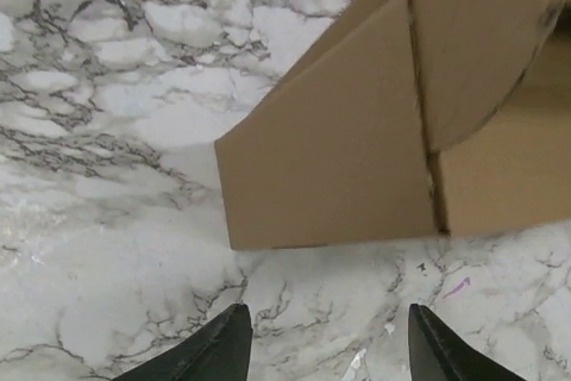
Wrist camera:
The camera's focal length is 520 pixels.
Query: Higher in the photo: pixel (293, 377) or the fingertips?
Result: The fingertips
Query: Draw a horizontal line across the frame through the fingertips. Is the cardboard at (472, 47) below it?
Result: No
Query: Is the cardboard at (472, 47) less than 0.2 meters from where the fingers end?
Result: Yes
